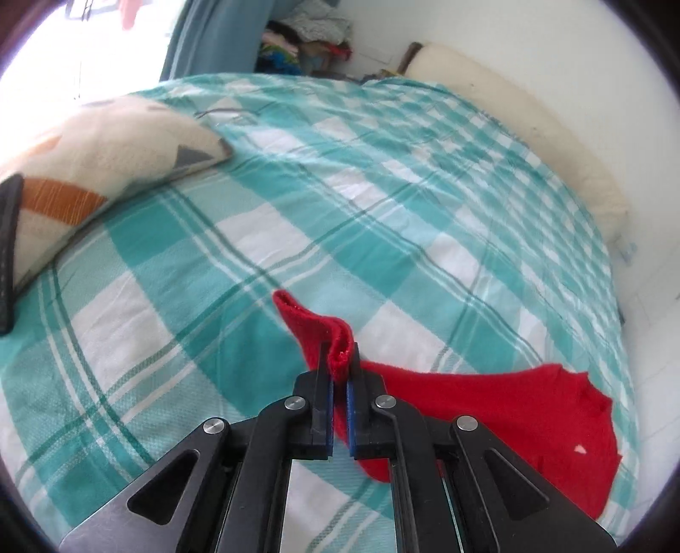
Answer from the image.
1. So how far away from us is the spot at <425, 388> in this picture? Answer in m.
It's 0.20 m away.
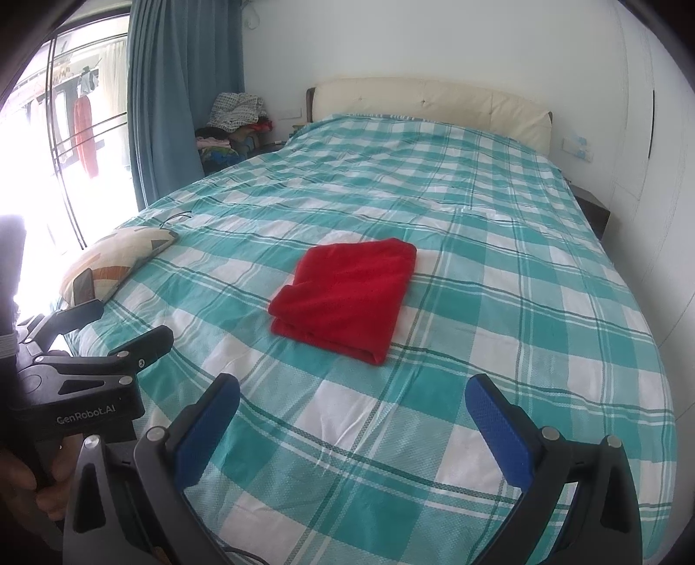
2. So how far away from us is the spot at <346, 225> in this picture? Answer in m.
It's 0.63 m away.
